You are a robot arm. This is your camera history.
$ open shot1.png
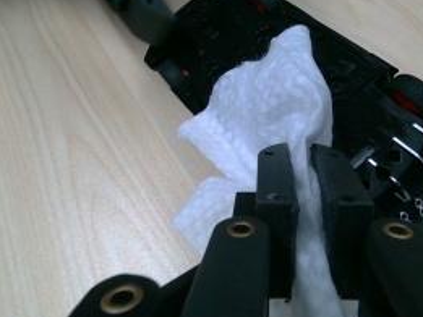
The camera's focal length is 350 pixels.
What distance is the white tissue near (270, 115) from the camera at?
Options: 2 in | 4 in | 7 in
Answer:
4 in
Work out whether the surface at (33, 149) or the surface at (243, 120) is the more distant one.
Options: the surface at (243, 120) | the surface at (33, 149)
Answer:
the surface at (33, 149)
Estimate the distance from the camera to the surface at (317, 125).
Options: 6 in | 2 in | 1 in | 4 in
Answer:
4 in
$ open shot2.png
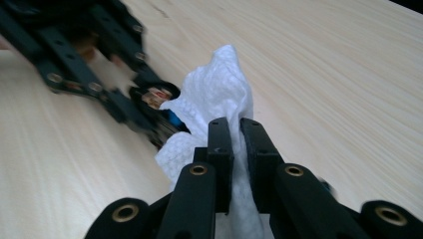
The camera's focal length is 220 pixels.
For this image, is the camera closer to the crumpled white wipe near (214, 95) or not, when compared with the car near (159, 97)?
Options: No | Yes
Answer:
Yes
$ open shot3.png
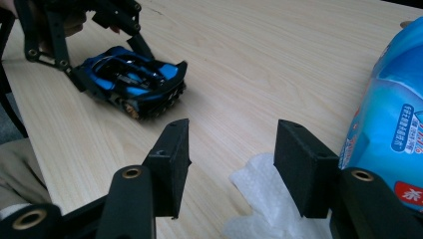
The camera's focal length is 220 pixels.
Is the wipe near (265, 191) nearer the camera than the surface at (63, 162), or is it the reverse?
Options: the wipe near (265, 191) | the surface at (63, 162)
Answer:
the wipe near (265, 191)
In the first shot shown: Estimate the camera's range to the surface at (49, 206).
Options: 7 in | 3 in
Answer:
7 in
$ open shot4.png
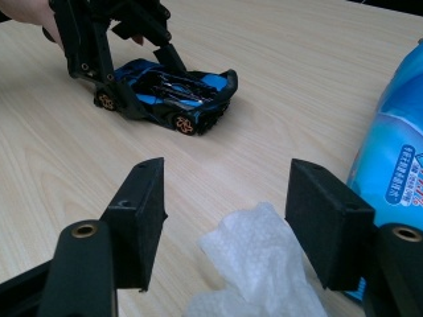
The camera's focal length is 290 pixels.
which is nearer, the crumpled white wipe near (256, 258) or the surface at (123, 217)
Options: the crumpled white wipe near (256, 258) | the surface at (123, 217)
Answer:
the surface at (123, 217)
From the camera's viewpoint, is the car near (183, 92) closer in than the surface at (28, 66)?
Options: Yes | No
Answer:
Yes
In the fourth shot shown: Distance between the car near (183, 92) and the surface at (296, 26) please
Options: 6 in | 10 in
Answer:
10 in
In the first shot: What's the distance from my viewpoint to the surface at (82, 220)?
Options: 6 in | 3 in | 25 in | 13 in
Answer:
6 in
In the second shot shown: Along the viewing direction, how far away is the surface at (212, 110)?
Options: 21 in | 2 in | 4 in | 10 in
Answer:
4 in
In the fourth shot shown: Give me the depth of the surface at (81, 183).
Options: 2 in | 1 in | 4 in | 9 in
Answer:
9 in
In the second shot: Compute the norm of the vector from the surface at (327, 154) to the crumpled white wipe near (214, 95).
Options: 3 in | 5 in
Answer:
5 in
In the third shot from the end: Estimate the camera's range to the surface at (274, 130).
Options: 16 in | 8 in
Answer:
8 in
